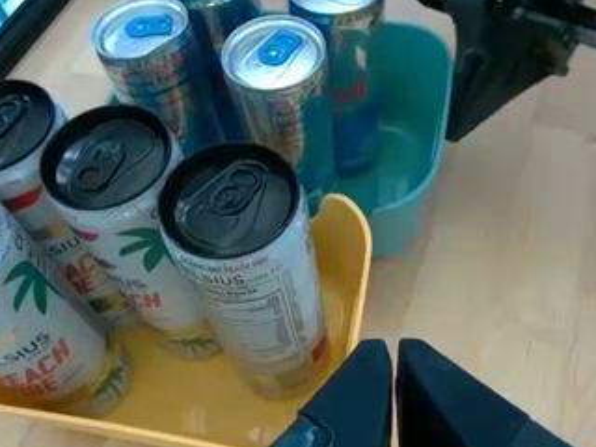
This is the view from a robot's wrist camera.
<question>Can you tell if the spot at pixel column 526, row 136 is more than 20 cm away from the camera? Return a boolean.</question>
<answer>True</answer>
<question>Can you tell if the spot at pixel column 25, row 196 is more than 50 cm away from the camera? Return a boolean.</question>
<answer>False</answer>
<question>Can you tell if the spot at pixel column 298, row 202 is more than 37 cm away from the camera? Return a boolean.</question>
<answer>False</answer>
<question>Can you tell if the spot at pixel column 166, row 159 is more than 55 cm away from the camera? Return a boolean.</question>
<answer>False</answer>
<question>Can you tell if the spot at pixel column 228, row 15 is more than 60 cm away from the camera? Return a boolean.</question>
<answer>False</answer>
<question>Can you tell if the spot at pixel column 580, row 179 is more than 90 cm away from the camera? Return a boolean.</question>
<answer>False</answer>
